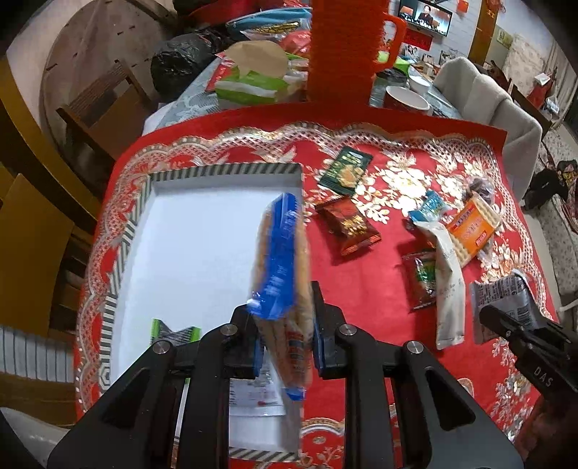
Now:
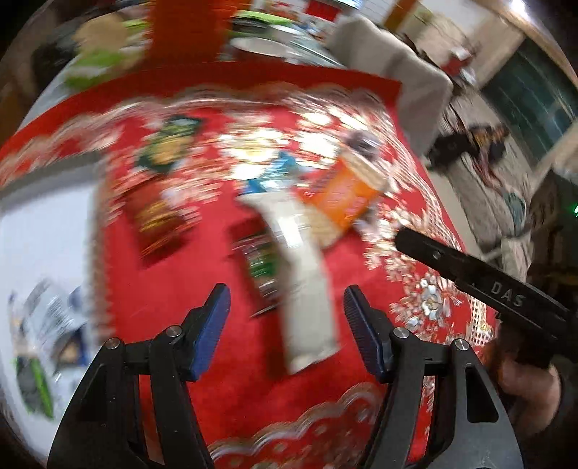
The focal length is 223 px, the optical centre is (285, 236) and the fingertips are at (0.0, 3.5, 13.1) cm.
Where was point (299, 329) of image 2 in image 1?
[448, 319]
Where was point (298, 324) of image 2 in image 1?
[449, 316]
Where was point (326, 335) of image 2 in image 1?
[460, 327]
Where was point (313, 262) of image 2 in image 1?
[459, 274]
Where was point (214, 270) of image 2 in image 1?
[388, 274]
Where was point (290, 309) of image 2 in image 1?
[444, 304]
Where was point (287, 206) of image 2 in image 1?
[443, 233]
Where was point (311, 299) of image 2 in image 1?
[457, 301]
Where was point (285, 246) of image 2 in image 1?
[444, 260]
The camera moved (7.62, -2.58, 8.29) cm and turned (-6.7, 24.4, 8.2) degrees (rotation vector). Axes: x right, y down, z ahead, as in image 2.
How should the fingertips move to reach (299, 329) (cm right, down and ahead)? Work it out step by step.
Same point in image 1: (448, 319)
Lens distortion: too large to triangulate
Depth ≈ 15.3 cm
Right of the camera ≈ 1.0 cm
Down from the camera ≈ 6.8 cm
From the fingertips = (right, down, depth) − fingertips = (1.0, 6.8, 15.3) − (0.0, 3.5, 13.1) = (1.0, 3.3, 2.2) cm
Would closing now pinch that exact spot? no
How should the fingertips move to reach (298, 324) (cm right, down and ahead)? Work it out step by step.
Same point in image 1: (449, 316)
Lens distortion: too large to triangulate
Depth ≈ 15.3 cm
Right of the camera ≈ 1.0 cm
Down from the camera ≈ 6.4 cm
From the fingertips = (right, down, depth) − fingertips = (1.0, 6.4, 15.3) − (0.0, 3.5, 13.1) = (1.0, 2.9, 2.2) cm
Would closing now pinch that exact spot? no
